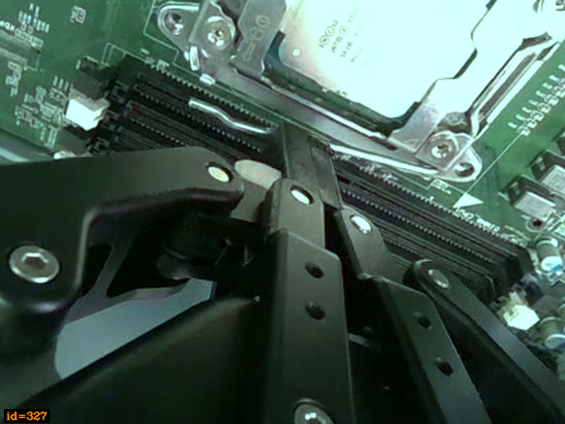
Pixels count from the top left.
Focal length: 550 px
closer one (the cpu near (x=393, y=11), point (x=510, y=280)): The cpu near (x=393, y=11)
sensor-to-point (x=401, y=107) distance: 150 millimetres
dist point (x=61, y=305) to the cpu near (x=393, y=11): 104 millimetres
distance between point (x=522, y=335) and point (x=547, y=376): 114 millimetres
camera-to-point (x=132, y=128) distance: 166 millimetres
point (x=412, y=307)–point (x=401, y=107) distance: 67 millimetres
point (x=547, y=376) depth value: 108 millimetres
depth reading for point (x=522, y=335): 213 millimetres
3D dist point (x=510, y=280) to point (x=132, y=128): 130 millimetres
